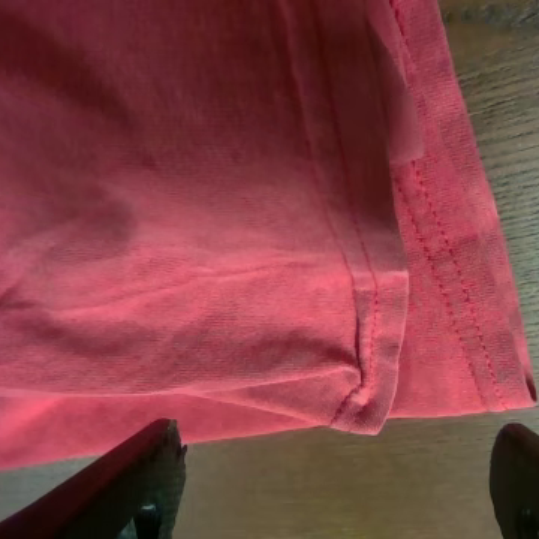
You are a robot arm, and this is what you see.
* **finger-to-red cloth at (183, 240) gap (mm):** 63
